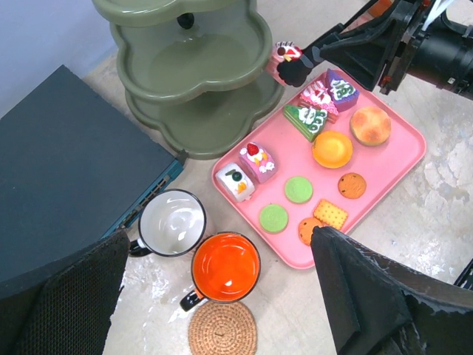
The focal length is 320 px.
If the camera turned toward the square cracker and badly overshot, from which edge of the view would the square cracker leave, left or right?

left

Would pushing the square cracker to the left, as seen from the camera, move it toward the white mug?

yes

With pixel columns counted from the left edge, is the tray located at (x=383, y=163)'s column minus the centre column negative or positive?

positive

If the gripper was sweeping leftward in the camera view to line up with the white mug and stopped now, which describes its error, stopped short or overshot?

stopped short

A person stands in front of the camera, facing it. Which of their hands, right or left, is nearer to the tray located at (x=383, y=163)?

left

